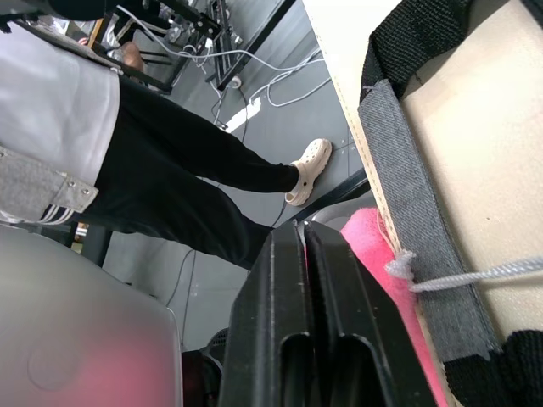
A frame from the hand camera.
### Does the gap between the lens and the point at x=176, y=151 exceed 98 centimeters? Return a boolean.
False

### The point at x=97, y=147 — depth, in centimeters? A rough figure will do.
About 61 centimeters from the camera.

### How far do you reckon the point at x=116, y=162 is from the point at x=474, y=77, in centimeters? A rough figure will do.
Looks like 63 centimeters.

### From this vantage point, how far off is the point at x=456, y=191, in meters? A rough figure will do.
About 0.11 meters from the camera.

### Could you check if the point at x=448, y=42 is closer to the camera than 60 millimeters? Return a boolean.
False

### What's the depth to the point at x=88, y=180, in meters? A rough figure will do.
0.60 meters from the camera.

